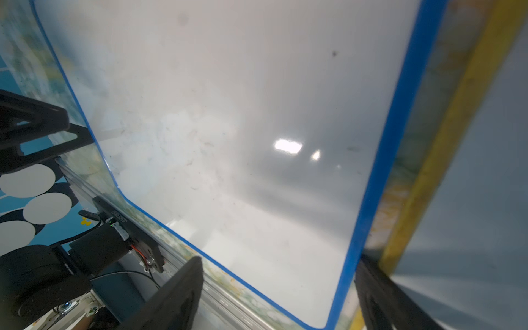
Operator: quick check: the whiteboard at 235,100 left or right of the tool tip
Robot: left
Operator: Along the gripper's pointing direction, would the whiteboard at 235,100 lie beyond a 1.7 cm advance?
Robot: yes
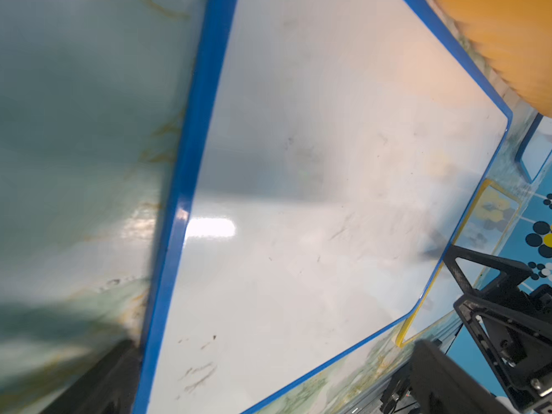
Operator: quick check: the whiteboard at 344,131 left or right of the tool tip
Robot: right
Operator: Along the gripper's pointing direction, would the whiteboard at 344,131 lie beyond a 3 cm advance?
Robot: yes
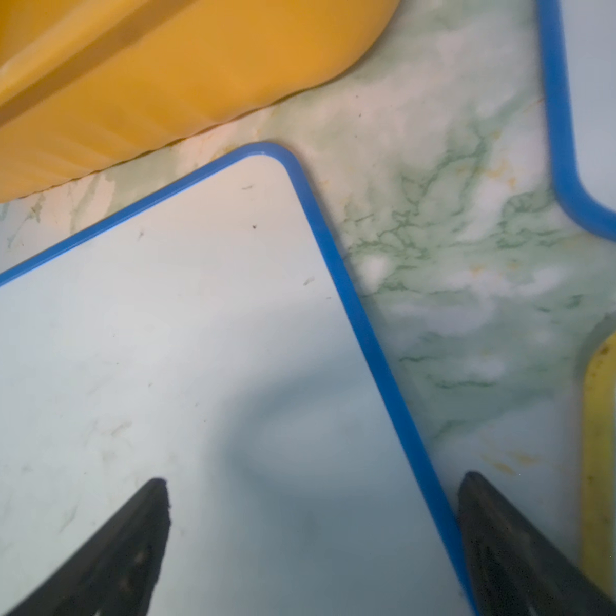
Operator: quick check: the whiteboard at 174,349 left or right of the tool tip
Robot: left
Operator: Along the gripper's pointing direction, would the whiteboard at 174,349 lie beyond a 10 cm advance?
Robot: no
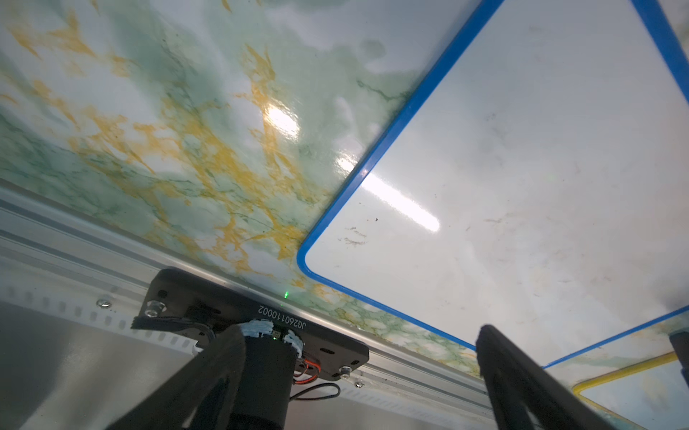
Operator: quick check: the whiteboard at 508,215 left or right of the tool tip
Robot: right
Operator: Along the gripper's pointing direction, would the whiteboard at 508,215 lie beyond a 4 cm advance?
Robot: yes
